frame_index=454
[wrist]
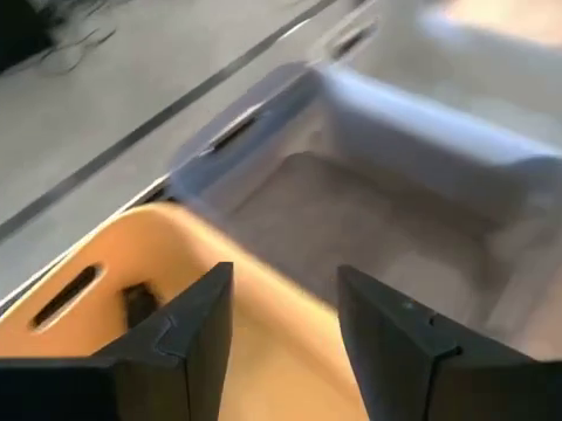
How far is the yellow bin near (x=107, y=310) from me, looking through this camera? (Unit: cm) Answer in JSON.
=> {"estimate_cm": 22.4}
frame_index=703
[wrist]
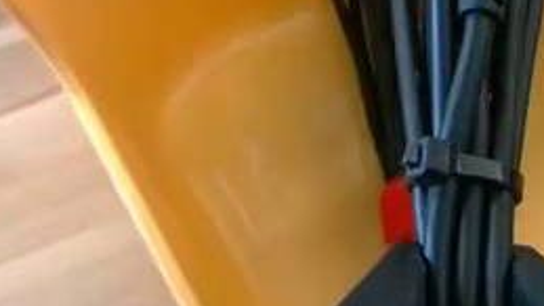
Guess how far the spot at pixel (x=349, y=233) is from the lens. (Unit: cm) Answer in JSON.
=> {"estimate_cm": 17.5}
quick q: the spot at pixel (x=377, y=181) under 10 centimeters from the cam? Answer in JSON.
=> {"estimate": false}
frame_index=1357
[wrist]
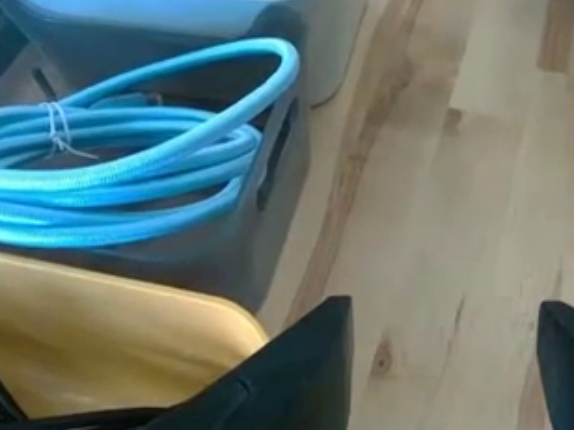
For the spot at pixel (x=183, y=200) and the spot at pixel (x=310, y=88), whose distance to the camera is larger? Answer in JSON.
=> {"estimate": "spot at pixel (x=310, y=88)"}
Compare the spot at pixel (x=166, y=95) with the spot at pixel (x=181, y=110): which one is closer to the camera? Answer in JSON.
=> {"estimate": "spot at pixel (x=181, y=110)"}
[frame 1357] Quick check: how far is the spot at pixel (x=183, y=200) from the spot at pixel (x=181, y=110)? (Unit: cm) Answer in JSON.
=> {"estimate_cm": 6.7}
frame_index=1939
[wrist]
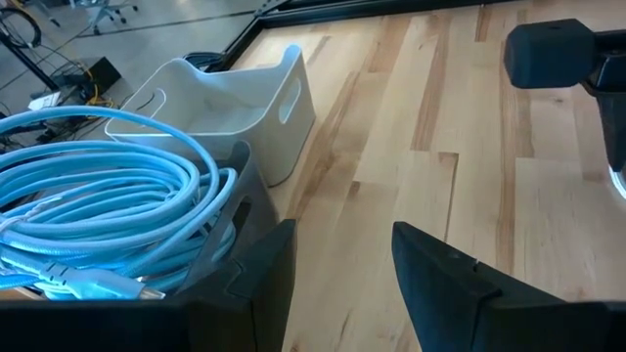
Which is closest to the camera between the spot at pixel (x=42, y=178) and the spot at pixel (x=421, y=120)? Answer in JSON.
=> {"estimate": "spot at pixel (x=42, y=178)"}
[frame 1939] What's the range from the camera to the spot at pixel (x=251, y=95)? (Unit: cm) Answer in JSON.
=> {"estimate_cm": 40.4}
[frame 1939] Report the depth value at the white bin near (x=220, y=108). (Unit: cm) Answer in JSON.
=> {"estimate_cm": 43.6}
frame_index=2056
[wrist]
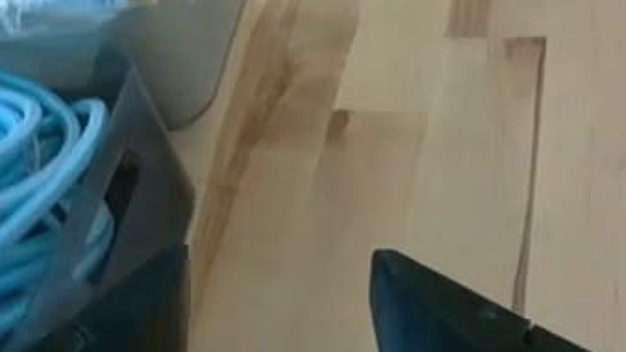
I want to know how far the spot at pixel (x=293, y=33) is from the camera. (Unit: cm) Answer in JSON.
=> {"estimate_cm": 32.1}
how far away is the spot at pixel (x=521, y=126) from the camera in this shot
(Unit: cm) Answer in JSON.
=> {"estimate_cm": 25.6}
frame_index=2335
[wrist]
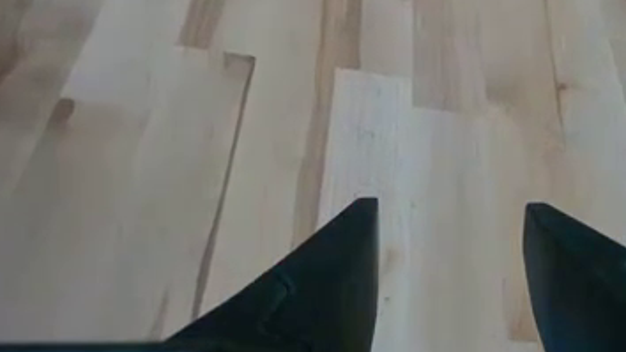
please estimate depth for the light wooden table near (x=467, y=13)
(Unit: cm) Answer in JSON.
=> {"estimate_cm": 34.9}
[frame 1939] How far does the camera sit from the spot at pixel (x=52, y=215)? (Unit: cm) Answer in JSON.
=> {"estimate_cm": 21.8}
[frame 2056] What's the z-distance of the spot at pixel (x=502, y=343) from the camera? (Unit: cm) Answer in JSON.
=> {"estimate_cm": 7.3}
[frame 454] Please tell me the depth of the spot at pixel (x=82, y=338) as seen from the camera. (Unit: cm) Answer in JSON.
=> {"estimate_cm": 21.8}
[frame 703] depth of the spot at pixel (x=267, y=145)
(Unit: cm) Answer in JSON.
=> {"estimate_cm": 19.0}
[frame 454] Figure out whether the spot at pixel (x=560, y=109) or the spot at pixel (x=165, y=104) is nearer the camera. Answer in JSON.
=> {"estimate": "spot at pixel (x=560, y=109)"}
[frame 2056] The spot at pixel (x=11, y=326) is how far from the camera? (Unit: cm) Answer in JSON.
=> {"estimate_cm": 17.3}
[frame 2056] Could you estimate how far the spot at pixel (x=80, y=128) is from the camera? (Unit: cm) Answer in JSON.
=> {"estimate_cm": 20.8}
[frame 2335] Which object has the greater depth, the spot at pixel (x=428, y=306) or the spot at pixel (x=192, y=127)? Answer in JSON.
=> {"estimate": "spot at pixel (x=192, y=127)"}
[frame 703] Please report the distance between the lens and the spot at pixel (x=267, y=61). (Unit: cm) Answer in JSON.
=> {"estimate_cm": 20.2}
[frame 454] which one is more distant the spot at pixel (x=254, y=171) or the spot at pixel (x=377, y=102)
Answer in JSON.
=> {"estimate": "spot at pixel (x=254, y=171)"}
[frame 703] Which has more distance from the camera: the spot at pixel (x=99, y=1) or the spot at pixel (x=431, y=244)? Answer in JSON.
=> {"estimate": "spot at pixel (x=99, y=1)"}
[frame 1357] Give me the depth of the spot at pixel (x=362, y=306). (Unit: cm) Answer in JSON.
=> {"estimate_cm": 27.6}
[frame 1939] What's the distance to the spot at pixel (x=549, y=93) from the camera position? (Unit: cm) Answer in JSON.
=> {"estimate_cm": 29.5}
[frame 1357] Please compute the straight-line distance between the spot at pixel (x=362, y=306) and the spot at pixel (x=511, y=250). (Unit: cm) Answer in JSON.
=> {"estimate_cm": 7.7}
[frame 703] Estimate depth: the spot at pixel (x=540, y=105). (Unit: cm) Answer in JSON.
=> {"estimate_cm": 18.8}
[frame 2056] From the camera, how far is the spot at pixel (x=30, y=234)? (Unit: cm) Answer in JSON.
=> {"estimate_cm": 18.4}
